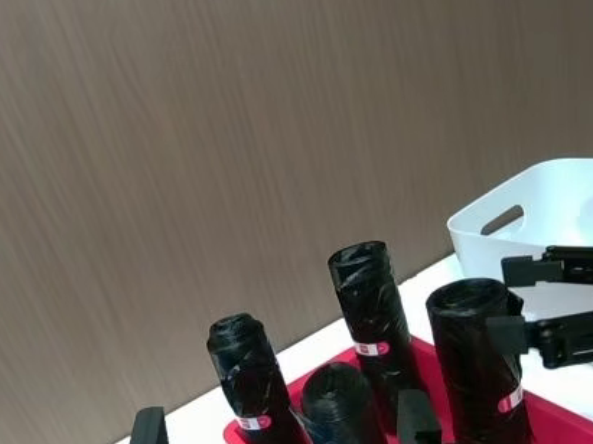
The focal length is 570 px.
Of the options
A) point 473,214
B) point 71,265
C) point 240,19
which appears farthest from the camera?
point 473,214

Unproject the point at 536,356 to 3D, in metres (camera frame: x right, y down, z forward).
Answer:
(0.217, 0.123, 0.528)

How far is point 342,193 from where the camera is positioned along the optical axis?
650 mm

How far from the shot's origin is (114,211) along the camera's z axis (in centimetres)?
52.7

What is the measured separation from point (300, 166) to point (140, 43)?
207mm

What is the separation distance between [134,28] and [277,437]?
0.374 meters

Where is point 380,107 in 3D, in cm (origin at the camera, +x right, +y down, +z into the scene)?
(9.4, -13.0, 65.5)

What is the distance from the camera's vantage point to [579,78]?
0.813 m

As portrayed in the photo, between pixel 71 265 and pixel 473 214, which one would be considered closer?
pixel 71 265

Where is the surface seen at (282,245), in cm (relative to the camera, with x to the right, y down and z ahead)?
(-1.7, 2.6, 62.3)

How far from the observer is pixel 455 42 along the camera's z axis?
2.271ft

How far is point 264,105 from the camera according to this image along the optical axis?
1.921 ft

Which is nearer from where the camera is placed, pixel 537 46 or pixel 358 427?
pixel 358 427

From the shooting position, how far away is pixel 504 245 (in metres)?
0.503

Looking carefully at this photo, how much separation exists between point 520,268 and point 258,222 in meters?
0.304

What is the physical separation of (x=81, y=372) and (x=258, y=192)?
0.252m

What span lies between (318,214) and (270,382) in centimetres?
27.8

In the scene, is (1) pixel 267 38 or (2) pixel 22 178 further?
(1) pixel 267 38

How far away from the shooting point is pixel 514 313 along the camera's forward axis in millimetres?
342

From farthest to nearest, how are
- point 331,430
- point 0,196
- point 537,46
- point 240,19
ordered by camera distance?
point 537,46 → point 240,19 → point 0,196 → point 331,430

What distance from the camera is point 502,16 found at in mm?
722

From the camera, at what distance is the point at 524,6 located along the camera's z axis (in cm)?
73.7

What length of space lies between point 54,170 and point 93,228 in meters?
0.063
